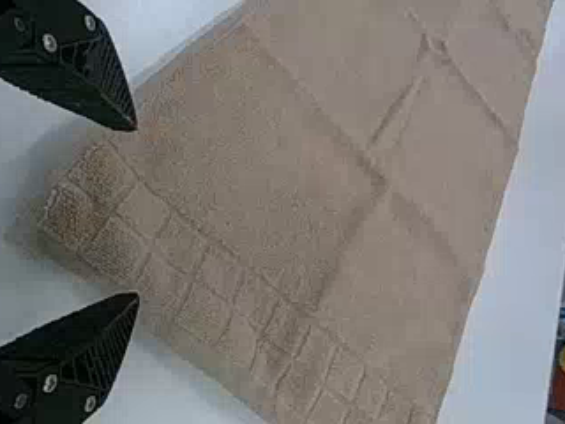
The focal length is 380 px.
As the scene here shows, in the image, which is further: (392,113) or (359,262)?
(392,113)

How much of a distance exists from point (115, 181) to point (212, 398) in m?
0.14

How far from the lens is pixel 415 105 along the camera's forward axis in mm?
386

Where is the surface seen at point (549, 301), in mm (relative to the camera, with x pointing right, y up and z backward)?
(313, -104, -445)

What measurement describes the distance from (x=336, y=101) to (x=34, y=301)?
0.26 metres

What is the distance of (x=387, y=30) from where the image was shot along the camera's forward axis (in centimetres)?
38.8

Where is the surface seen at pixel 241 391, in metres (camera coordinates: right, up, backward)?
(-0.025, -0.110, -0.234)

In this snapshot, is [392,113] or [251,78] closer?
[251,78]

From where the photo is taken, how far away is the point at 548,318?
435mm

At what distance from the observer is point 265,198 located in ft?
0.89

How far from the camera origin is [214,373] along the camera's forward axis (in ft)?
0.75

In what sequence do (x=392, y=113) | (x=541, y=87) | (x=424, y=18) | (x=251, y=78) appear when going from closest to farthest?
(x=251, y=78) < (x=392, y=113) < (x=424, y=18) < (x=541, y=87)

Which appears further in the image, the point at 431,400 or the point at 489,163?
the point at 489,163

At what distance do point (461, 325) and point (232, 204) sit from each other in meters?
0.25

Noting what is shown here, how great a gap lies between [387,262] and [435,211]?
87 mm

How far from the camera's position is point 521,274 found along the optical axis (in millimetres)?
425

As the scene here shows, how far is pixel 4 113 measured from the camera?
198 millimetres

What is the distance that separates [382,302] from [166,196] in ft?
0.62

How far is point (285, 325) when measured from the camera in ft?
0.85

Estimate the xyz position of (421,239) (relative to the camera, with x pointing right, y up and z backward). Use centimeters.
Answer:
(12.6, -2.5, -34.9)

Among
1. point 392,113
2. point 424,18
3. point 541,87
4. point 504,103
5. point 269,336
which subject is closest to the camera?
point 269,336

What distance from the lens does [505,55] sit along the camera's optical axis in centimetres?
51.8

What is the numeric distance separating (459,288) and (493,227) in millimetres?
98
